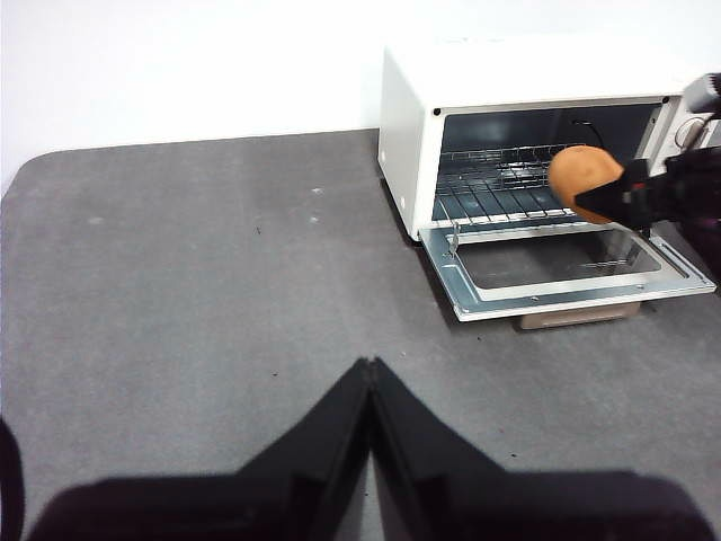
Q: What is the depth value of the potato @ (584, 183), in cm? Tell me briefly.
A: The potato @ (584, 183) sits 52.3 cm from the camera.
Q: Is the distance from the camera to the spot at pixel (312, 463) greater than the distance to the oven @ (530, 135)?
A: No.
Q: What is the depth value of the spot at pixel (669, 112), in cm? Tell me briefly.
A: Along the camera's viewing axis, the spot at pixel (669, 112) is 57.3 cm out.
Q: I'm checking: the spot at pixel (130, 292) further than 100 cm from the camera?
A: No.
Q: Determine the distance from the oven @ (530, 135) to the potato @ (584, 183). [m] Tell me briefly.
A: The oven @ (530, 135) and the potato @ (584, 183) sit about 0.282 m from each other.
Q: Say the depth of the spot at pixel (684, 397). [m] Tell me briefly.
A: The distance between the lens and the spot at pixel (684, 397) is 0.501 m.
